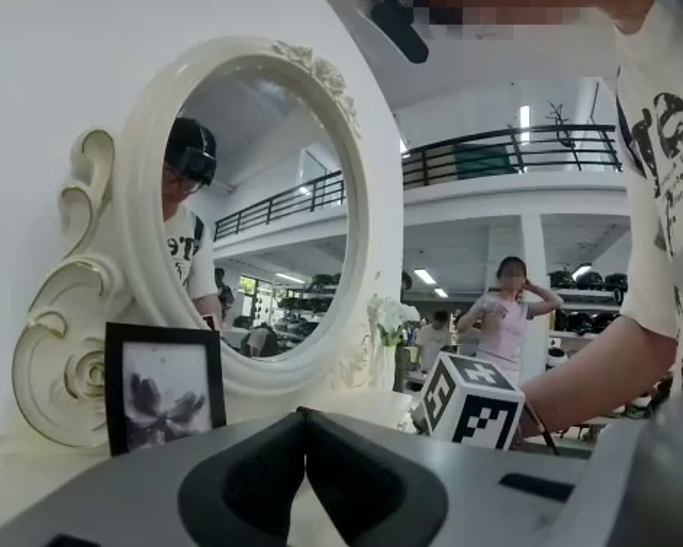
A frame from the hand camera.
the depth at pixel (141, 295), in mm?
Approx. 156 millimeters
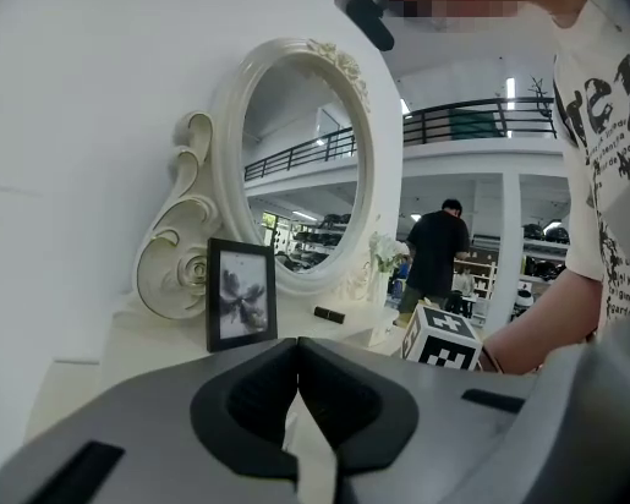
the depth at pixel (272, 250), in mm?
Approx. 313 millimeters
